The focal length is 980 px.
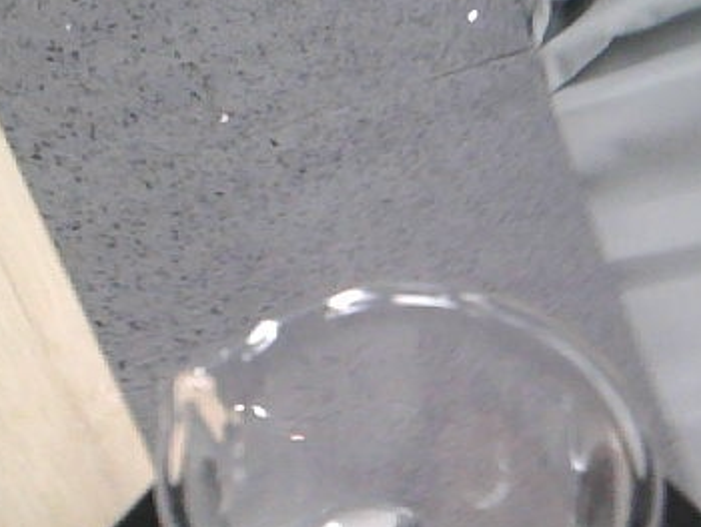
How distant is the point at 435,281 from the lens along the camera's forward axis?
1.467 feet

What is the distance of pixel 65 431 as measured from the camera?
0.950ft

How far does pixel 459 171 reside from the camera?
0.47 metres

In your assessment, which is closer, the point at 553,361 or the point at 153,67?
the point at 553,361

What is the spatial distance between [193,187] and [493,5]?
23.4cm

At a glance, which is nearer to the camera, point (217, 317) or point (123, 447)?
point (123, 447)

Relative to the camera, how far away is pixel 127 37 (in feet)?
1.16

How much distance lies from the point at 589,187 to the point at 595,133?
36 millimetres

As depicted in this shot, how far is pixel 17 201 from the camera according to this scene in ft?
0.96

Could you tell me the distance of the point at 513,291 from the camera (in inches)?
19.17

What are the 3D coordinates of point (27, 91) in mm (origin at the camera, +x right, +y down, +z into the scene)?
(-103, -55, 322)

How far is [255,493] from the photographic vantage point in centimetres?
11.2

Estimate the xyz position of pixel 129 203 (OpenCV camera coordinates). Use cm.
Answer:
(-7.5, -2.1, 34.1)

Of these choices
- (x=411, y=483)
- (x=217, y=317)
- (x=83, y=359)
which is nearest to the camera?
(x=411, y=483)

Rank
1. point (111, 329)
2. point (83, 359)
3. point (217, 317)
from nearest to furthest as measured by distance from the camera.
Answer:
point (83, 359) → point (111, 329) → point (217, 317)

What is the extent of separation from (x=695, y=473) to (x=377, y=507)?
0.50 metres

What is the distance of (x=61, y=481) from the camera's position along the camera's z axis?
28.6cm

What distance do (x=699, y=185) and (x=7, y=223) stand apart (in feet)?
1.24

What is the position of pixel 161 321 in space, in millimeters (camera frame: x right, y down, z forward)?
(-65, 20, 341)

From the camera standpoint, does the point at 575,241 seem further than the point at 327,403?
Yes

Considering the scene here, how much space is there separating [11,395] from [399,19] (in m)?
0.26

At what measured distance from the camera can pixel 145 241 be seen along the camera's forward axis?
0.34m

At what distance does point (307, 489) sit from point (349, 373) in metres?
0.02
